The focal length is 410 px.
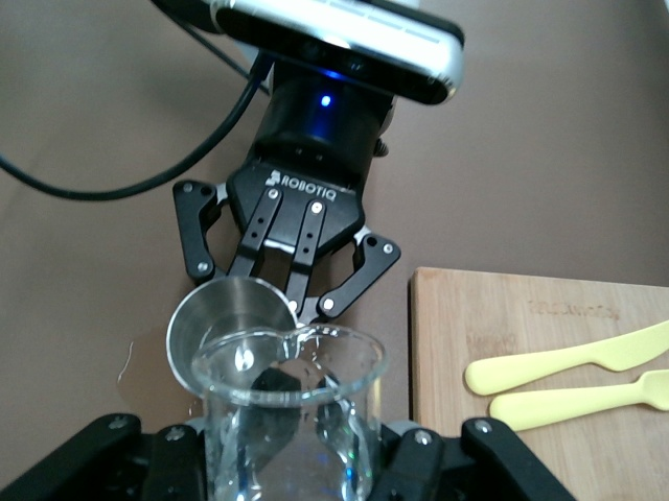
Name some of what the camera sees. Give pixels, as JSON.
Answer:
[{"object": "glass", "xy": [283, 411]}]

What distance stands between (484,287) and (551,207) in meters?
0.124

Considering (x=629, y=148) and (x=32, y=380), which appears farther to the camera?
(x=629, y=148)

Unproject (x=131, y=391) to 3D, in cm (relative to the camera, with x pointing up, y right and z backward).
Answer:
(-9.4, -13.8, -27.0)

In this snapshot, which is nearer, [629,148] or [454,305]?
[454,305]

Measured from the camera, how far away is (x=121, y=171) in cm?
35.4

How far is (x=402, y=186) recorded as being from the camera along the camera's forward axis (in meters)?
0.363

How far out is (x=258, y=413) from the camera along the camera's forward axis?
11.4 cm

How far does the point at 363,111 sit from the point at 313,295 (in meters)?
0.145

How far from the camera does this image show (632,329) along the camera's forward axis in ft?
0.952

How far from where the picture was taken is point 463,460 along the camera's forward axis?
109 millimetres

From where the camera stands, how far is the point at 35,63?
1.345ft

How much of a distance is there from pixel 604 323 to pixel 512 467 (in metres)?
0.245

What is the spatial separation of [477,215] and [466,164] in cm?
5.7

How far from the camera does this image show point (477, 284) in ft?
0.987

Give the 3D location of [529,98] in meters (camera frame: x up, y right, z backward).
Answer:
(0.164, 0.205, -0.428)

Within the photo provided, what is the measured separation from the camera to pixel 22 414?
0.260 m

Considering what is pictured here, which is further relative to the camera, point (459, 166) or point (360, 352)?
point (459, 166)
